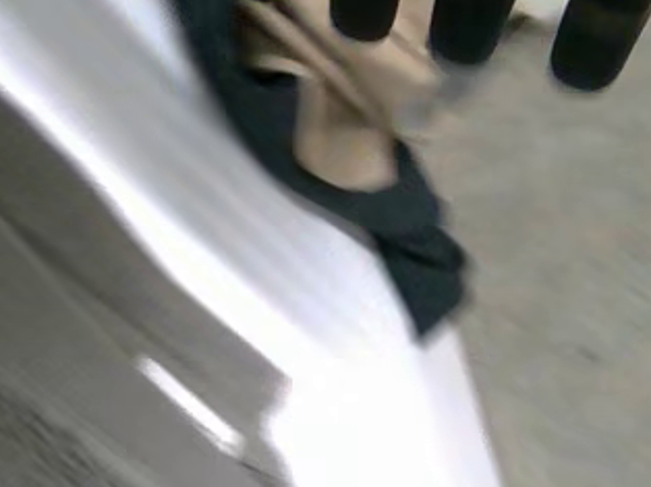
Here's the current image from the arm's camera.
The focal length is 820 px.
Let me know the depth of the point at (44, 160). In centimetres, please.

That's 25.2 centimetres.

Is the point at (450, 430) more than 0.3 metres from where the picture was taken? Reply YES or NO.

YES

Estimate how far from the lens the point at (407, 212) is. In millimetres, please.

Around 534 millimetres.

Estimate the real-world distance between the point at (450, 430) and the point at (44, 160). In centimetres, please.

I get 41.2 centimetres.

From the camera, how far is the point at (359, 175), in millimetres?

Maybe 442 millimetres.

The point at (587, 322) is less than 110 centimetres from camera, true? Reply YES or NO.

YES

